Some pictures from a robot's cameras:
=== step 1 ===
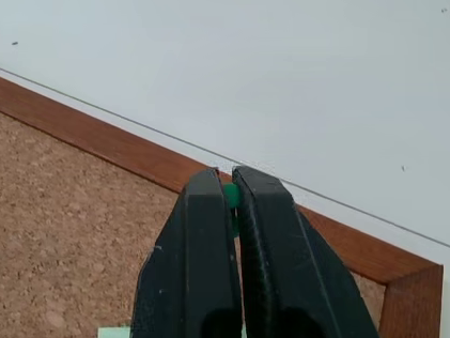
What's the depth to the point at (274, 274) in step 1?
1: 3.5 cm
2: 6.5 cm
2
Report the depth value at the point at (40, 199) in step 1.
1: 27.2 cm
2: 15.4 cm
2
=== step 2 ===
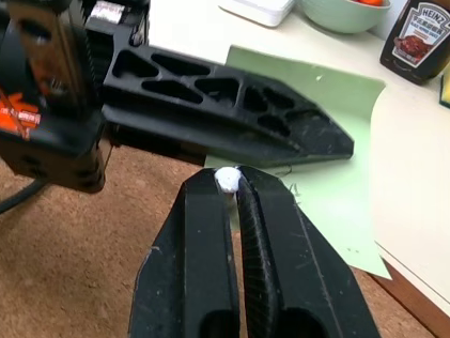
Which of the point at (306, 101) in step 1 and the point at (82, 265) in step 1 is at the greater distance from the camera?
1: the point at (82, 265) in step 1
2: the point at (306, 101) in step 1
2
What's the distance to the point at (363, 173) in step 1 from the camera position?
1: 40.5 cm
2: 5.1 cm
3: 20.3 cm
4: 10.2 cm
3
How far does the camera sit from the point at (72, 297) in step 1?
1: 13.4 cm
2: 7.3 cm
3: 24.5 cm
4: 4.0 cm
1
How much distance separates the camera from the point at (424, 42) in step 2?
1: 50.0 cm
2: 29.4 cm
1
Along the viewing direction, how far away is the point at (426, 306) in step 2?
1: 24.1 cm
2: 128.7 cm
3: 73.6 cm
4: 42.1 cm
1
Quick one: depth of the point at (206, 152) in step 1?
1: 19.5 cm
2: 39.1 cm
1
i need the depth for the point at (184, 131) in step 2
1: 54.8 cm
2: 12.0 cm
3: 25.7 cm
2
